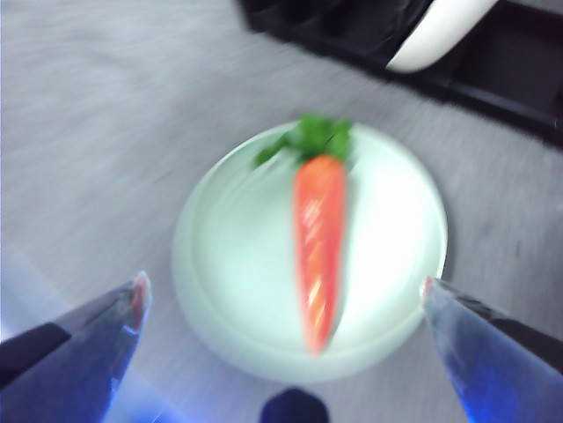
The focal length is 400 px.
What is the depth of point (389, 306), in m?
0.284
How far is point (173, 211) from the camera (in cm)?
35.6
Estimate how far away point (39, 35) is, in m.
0.495
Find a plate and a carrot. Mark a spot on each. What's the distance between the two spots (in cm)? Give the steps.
Plate: at (233, 262), depth ≈ 32.4 cm
Carrot: at (319, 138), depth ≈ 31.6 cm
Difference across the image ≈ 12.2 cm
Depth difference = 32.4 - 31.6 = 0.8 cm
Distance = √(difference across the image² + depth difference²) = √(12.2² + 0.8²) = 12.2 cm
